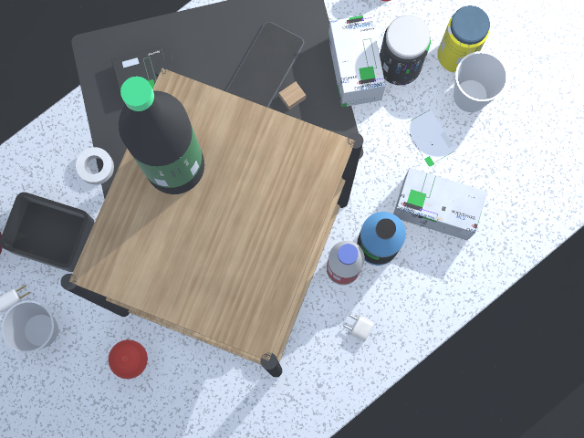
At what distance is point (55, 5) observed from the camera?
2645mm

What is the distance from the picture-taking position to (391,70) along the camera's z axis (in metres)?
1.603

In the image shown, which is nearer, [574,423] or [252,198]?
[252,198]

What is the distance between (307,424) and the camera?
156.3 cm

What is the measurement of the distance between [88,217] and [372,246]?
461mm

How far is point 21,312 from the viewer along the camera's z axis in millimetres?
1553

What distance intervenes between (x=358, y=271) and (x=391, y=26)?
1.278 feet

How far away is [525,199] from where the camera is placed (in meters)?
1.628

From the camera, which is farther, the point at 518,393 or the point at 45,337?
the point at 518,393

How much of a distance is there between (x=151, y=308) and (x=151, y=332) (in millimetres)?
393

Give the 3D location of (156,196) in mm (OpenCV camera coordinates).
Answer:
(-171, -28, 1235)

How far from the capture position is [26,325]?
5.221 feet

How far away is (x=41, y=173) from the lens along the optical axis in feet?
5.386

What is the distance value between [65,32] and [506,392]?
4.890ft

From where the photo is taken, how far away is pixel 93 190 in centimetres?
163.6

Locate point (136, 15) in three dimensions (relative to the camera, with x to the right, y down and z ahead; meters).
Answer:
(-0.419, -0.547, 2.638)

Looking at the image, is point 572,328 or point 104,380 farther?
point 572,328
